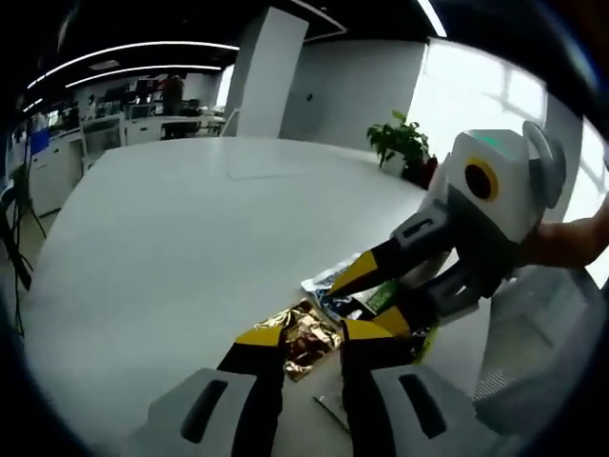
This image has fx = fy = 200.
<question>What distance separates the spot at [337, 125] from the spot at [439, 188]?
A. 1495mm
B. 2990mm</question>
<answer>B.</answer>
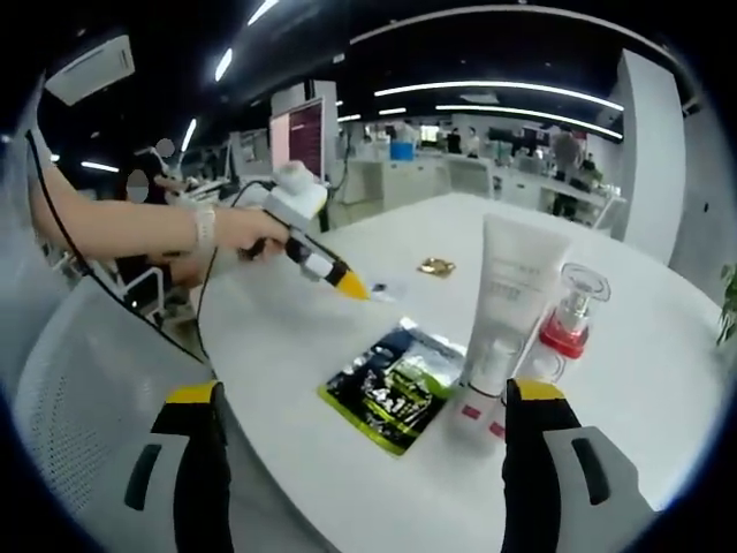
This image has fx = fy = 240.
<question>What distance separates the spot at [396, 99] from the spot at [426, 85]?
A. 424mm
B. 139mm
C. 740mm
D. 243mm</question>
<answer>C.</answer>
